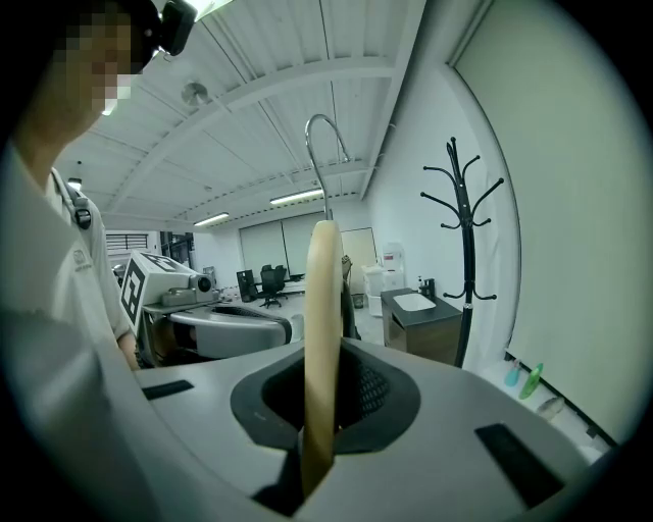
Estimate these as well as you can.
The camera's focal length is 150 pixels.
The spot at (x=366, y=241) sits 401.1 centimeters from the camera.
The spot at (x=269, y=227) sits 462.8 centimeters from the camera.
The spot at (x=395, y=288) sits 213.3 centimeters from the camera.
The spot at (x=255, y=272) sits 480.1 centimeters from the camera.
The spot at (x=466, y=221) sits 52.8 centimeters from the camera.
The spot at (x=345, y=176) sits 310.5 centimeters from the camera.
